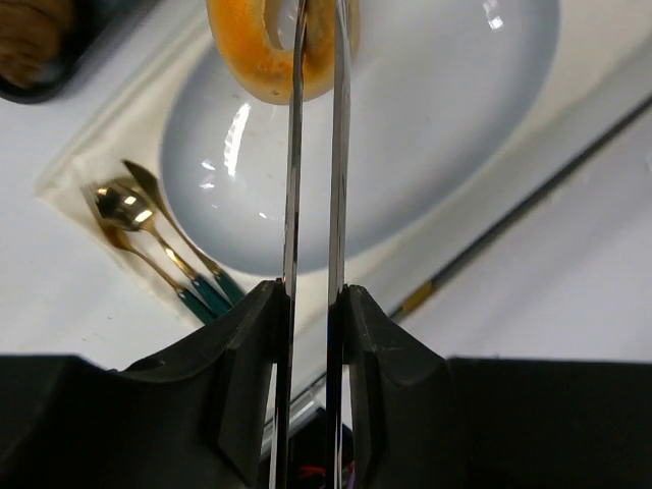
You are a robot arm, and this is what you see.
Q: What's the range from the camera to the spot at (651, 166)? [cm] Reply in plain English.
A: Its depth is about 34.3 centimeters.
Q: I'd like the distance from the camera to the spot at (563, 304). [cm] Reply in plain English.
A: Somewhere near 37.7 centimeters.
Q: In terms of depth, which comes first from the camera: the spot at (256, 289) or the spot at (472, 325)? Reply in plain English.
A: The spot at (256, 289).
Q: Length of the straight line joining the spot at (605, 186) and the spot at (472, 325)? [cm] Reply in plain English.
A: About 16.8 centimeters, straight-line.
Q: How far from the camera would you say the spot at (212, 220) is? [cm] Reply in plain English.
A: I'd say 31.2 centimeters.
